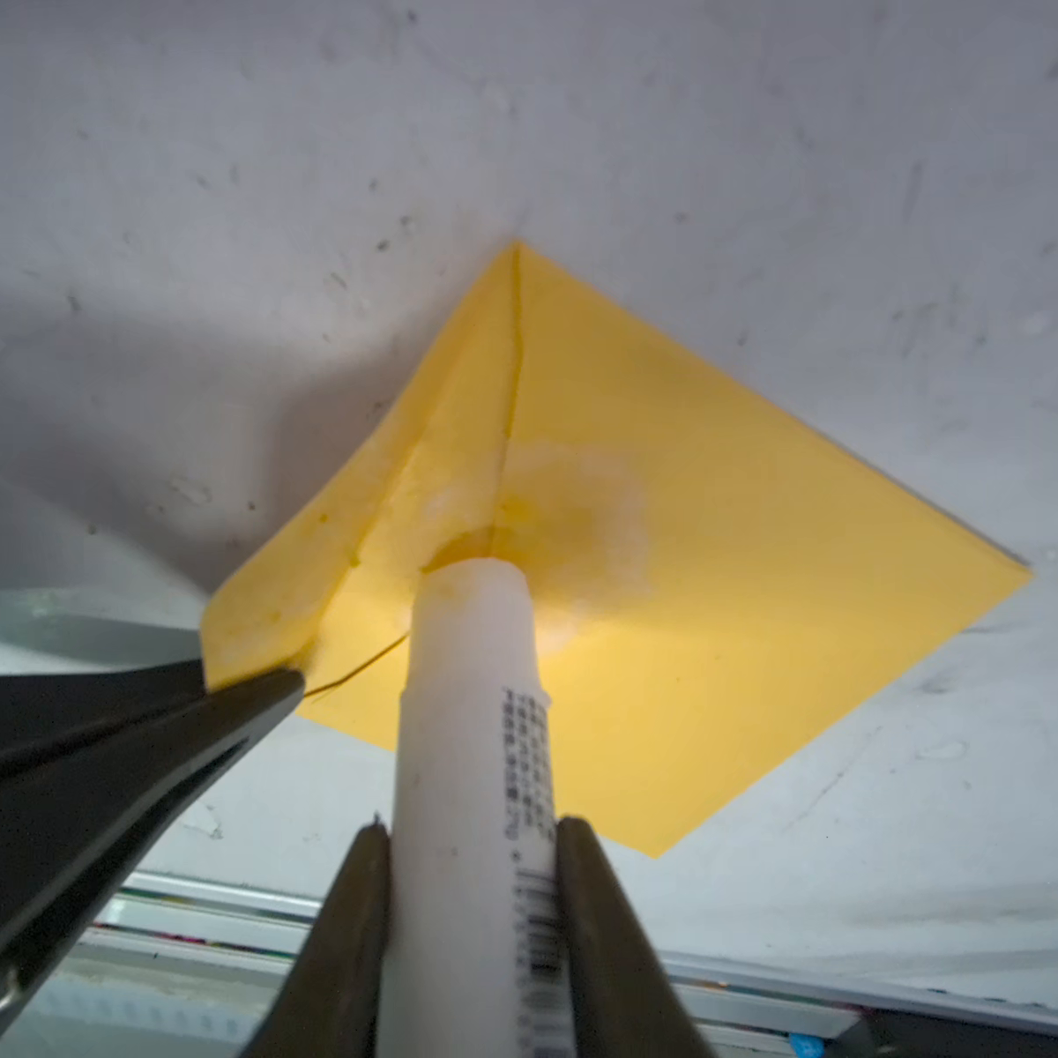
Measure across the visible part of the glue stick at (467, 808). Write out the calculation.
Real size ~ 2.3 cm
Opposite edges: (394, 808), (553, 808)
Size in pixels = 553 - 394 = 159 px
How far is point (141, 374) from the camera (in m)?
0.098
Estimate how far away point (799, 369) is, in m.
0.091
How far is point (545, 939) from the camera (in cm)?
7.2
